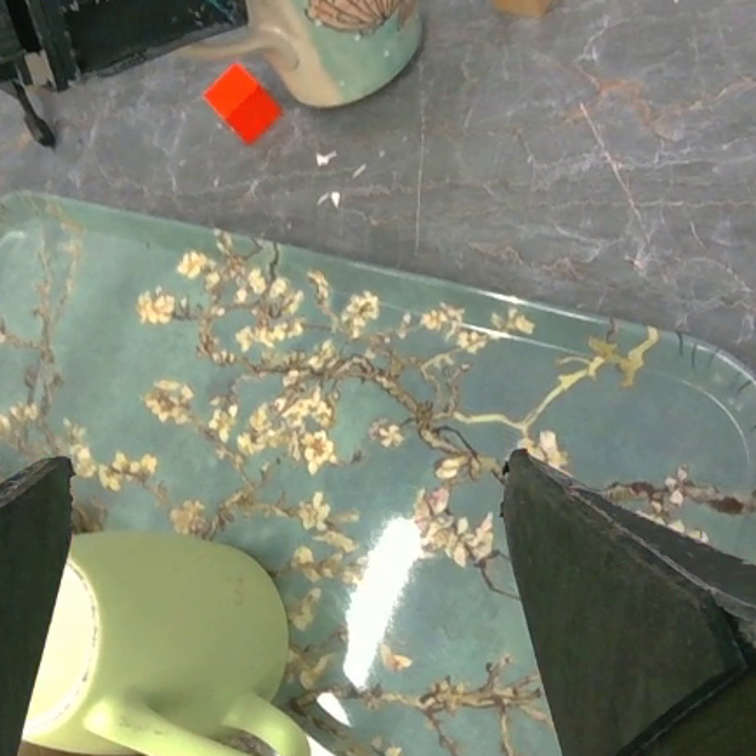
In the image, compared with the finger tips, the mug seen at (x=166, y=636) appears lower.
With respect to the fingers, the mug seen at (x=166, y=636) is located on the left.
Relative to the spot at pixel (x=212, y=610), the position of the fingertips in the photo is higher.
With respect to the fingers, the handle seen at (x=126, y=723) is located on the left.
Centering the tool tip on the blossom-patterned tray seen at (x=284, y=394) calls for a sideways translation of 0.1 inches to the left.
